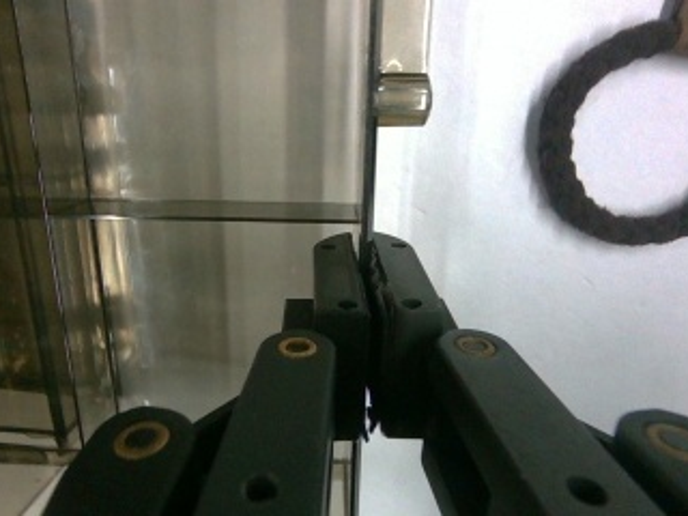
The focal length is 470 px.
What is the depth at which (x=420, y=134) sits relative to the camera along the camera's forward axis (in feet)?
0.422

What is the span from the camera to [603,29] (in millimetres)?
119

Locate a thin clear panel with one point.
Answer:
(364, 160)

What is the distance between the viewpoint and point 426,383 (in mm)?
77

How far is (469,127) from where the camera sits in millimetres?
127

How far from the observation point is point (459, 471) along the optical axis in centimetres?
6.9

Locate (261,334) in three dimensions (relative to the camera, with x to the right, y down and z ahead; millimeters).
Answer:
(-27, 25, 150)

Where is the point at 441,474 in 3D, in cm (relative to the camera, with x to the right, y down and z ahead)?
(1.5, 3.4, 7.3)

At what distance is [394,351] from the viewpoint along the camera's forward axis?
0.077 m

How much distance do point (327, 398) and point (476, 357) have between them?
0.024 m

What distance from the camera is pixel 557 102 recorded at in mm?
123

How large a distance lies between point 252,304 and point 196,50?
3.00 inches

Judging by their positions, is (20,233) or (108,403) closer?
(20,233)

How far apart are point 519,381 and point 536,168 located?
0.081 m

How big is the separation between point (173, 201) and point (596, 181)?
0.120 meters

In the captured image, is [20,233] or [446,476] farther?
[20,233]

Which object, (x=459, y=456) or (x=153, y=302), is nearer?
(x=459, y=456)

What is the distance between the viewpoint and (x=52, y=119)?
131mm
